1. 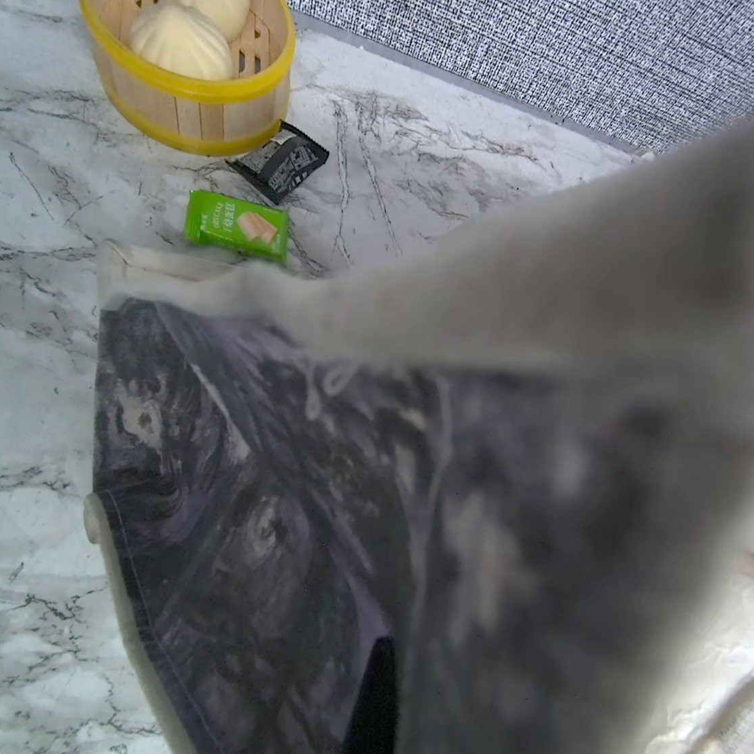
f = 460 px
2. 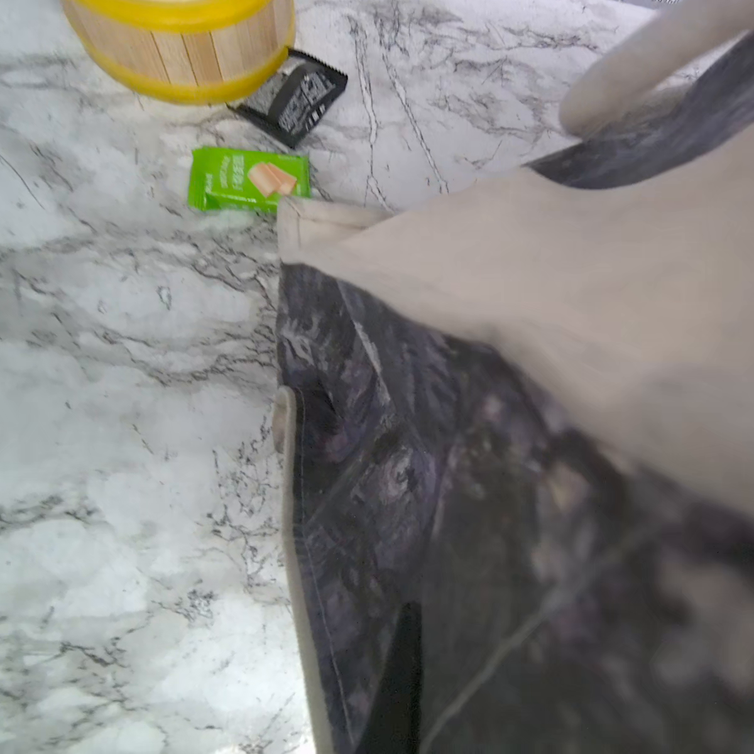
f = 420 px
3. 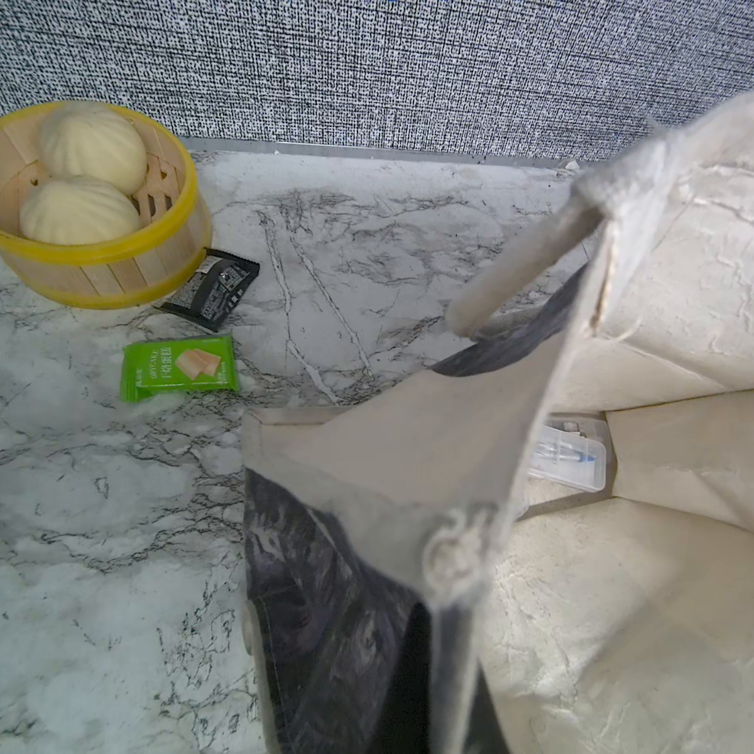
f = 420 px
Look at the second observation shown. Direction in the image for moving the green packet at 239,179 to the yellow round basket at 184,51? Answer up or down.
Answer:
up
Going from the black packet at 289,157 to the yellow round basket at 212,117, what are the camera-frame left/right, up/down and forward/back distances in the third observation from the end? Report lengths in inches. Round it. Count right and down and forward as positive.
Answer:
[-2, +0, -1]
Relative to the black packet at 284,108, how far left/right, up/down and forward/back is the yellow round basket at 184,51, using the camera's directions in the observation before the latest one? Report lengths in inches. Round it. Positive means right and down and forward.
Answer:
[-2, -1, -1]
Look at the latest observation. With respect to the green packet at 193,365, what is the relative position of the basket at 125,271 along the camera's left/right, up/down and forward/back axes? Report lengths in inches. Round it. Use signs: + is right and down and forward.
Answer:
[-2, -3, +0]
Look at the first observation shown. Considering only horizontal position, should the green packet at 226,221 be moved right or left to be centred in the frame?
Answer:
right
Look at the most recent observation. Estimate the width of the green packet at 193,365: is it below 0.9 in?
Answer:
No
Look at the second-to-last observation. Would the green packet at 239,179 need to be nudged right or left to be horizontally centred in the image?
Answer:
right
